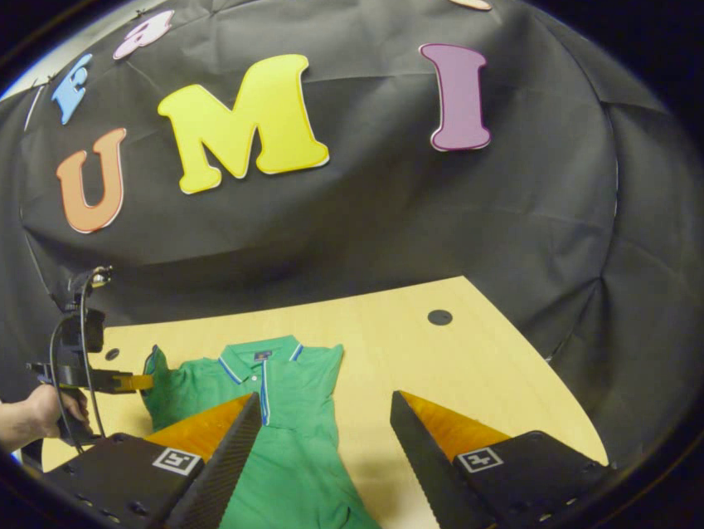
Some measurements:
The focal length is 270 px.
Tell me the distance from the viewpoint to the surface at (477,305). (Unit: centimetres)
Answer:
It's roughly 56.3 centimetres from the lens.
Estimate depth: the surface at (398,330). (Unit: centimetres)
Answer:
Close to 51.5 centimetres.
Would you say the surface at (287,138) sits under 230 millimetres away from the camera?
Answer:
no
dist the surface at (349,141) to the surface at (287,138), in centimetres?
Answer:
About 12.3 centimetres.
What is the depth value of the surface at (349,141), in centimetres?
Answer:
Somewhere near 47.5 centimetres.
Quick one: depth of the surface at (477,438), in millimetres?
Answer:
Roughly 79 millimetres from the viewpoint.
